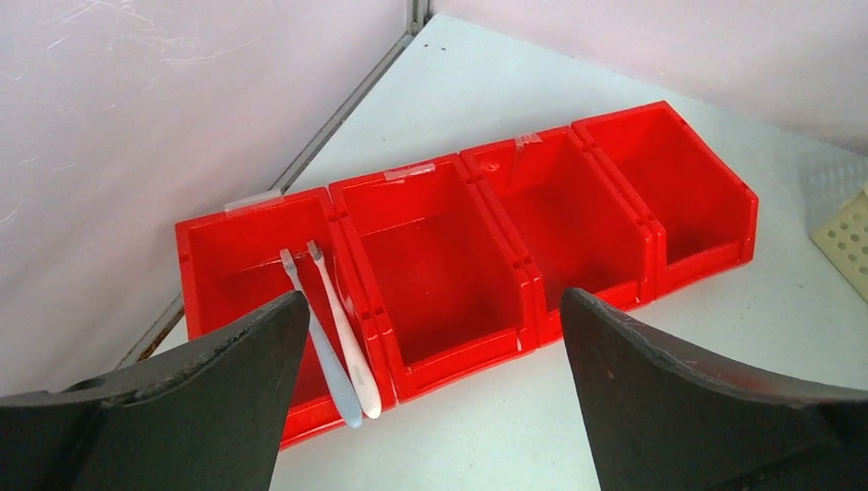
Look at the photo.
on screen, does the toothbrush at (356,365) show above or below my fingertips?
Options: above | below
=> below
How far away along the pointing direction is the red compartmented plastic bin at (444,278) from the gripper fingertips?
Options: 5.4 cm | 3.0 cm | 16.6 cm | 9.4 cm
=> 16.6 cm
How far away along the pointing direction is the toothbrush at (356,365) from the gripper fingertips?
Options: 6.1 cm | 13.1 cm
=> 6.1 cm
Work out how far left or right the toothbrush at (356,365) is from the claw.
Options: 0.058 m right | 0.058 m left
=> 0.058 m left
